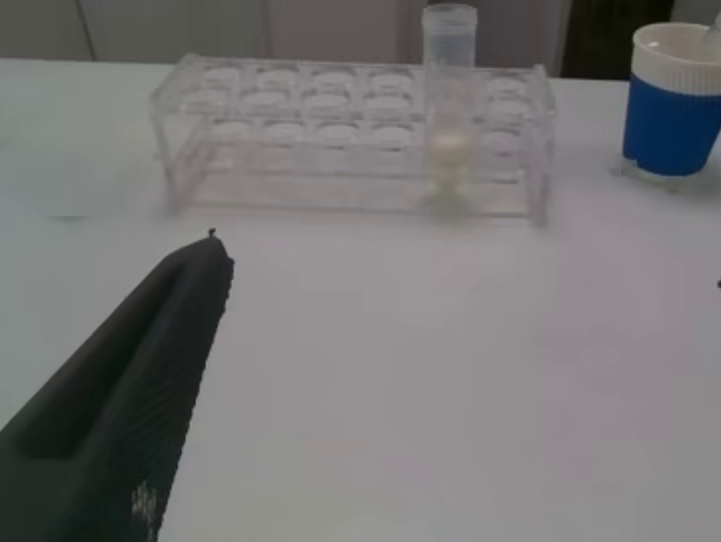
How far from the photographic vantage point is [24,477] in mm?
76

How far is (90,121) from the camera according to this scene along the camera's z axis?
0.54 metres

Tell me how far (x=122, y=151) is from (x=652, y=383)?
39.8 centimetres

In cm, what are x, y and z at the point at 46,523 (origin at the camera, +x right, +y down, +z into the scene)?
(-3.3, 2.7, 7.1)

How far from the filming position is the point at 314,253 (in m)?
0.39

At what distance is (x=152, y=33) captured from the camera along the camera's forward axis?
1.43 metres

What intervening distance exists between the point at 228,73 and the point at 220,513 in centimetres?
28.8

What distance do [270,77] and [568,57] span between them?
246.1cm

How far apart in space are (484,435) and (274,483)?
0.09 meters

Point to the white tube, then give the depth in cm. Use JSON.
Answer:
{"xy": [448, 91], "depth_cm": 37.6}

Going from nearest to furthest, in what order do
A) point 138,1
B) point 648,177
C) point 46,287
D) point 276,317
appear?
point 276,317 → point 46,287 → point 648,177 → point 138,1

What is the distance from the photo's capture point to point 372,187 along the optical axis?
0.42 m

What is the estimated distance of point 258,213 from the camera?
1.391 feet

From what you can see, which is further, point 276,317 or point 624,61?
point 624,61

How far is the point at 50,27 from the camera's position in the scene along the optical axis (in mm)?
1421

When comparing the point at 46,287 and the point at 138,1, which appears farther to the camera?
the point at 138,1

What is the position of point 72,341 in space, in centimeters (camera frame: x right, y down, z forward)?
(-14.3, 3.6, 33.9)

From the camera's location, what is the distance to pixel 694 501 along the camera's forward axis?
249mm
